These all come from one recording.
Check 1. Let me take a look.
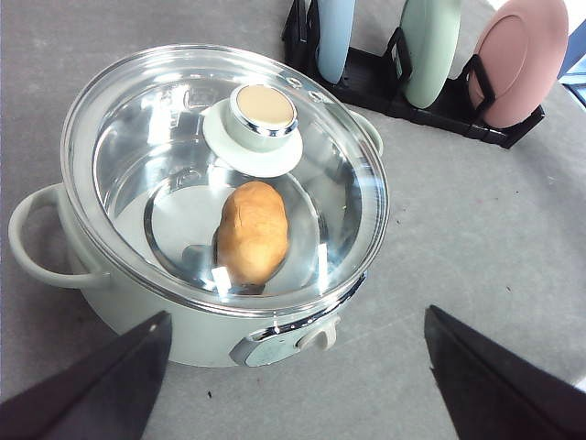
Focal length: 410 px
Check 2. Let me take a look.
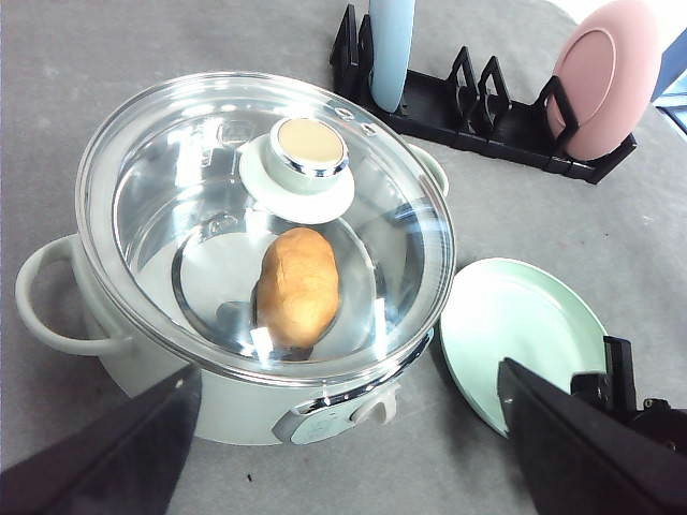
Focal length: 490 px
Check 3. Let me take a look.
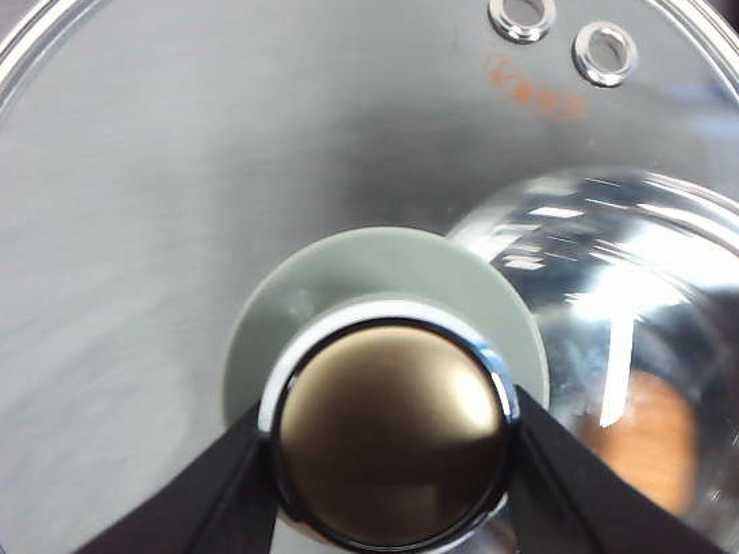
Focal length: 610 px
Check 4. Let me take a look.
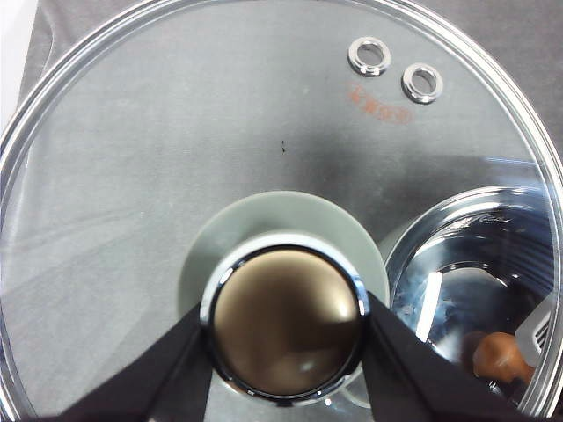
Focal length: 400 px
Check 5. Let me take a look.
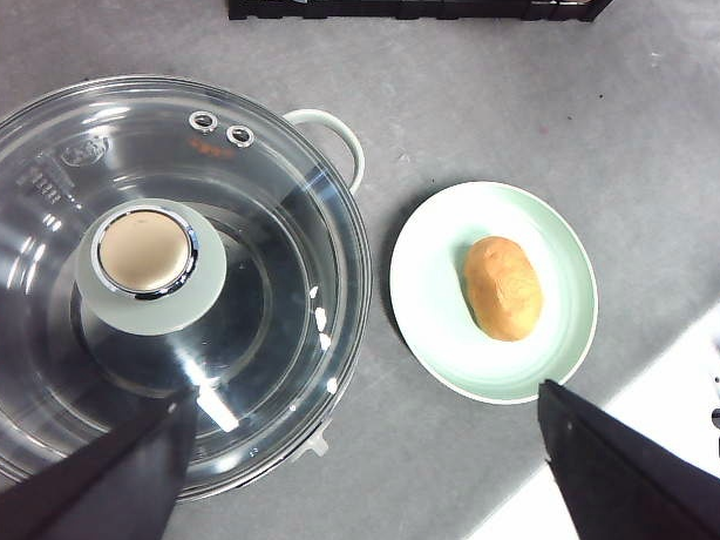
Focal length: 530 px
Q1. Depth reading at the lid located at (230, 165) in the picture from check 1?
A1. about 274 millimetres

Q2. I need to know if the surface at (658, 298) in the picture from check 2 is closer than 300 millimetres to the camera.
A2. no

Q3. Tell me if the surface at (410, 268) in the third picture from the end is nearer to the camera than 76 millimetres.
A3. no

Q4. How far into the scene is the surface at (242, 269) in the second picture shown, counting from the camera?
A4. about 411 millimetres

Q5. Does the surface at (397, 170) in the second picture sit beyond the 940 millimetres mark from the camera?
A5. no

